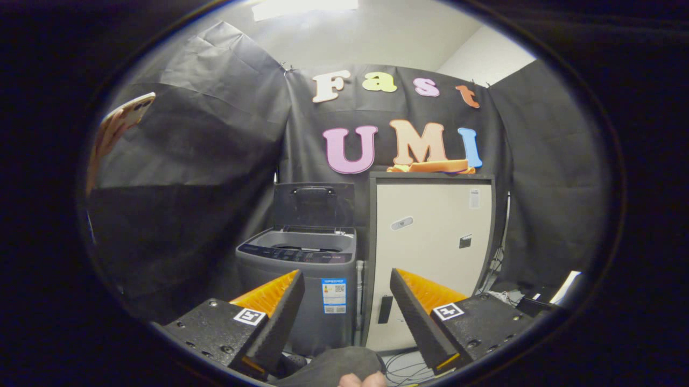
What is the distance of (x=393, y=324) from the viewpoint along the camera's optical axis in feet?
1.380

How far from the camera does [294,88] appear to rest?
0.896 metres

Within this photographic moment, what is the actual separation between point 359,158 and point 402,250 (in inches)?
25.86

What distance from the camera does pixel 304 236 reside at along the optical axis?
67.2 centimetres

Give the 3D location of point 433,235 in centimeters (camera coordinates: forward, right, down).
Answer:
(40.1, 21.2, 10.0)

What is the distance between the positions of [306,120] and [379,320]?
1138mm

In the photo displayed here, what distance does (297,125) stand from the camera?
2.938ft

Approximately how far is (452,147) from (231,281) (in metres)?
1.348

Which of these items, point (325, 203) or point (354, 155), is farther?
point (354, 155)

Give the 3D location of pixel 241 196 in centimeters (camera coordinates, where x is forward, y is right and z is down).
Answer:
(62.6, -43.6, -1.9)

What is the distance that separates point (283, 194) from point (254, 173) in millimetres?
180

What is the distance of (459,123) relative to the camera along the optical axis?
0.857 metres

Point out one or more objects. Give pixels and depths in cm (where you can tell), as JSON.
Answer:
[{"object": "tall cream cabinet", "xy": [430, 252], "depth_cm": 40.4}, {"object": "phone", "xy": [126, 114]}, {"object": "grey top-loading washing machine", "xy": [314, 301], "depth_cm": 41.1}]

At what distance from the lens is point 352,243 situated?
0.569 metres

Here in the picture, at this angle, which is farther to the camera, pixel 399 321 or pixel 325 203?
pixel 325 203

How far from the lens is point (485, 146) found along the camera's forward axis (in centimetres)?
84.8

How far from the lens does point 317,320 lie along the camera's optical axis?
1.350ft

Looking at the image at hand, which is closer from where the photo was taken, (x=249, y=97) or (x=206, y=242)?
(x=206, y=242)
